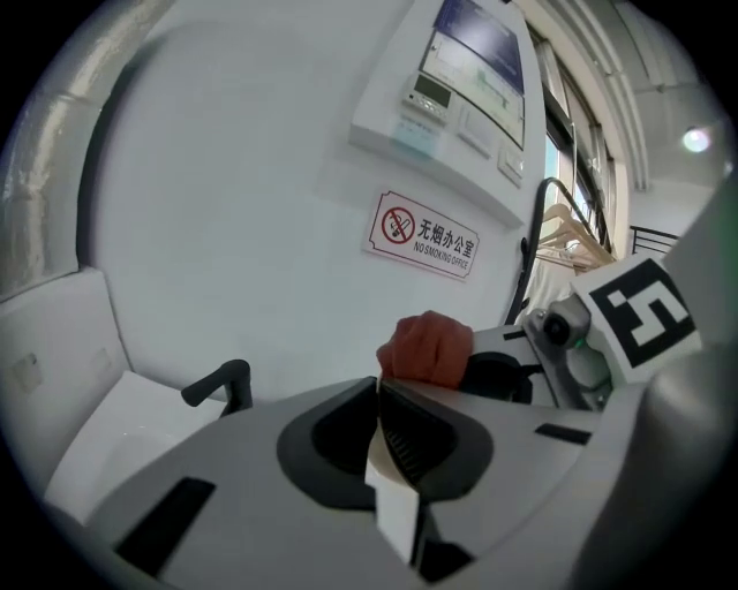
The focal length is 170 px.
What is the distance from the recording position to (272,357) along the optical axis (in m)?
0.308

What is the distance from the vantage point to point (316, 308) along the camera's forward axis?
1.005ft

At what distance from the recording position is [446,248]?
340mm

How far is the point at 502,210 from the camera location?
0.310 metres

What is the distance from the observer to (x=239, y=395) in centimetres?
19.6

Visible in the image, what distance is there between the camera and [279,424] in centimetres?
5.3

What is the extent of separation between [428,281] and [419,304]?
5.2 cm

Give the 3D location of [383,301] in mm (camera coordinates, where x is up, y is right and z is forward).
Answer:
(-14, 20, 337)

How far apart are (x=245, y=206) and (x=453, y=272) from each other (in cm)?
41.6

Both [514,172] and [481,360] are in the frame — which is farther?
[514,172]

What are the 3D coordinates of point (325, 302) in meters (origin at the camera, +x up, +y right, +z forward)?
(-0.015, -0.086, 0.308)

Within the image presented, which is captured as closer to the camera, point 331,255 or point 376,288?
point 331,255

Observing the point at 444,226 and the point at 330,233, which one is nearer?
the point at 330,233

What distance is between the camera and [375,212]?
0.286 meters

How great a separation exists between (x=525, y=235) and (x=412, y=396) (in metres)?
0.492

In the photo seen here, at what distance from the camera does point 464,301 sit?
39.3cm

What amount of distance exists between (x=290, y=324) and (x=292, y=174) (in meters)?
0.258

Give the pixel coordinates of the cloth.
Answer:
[427,345]
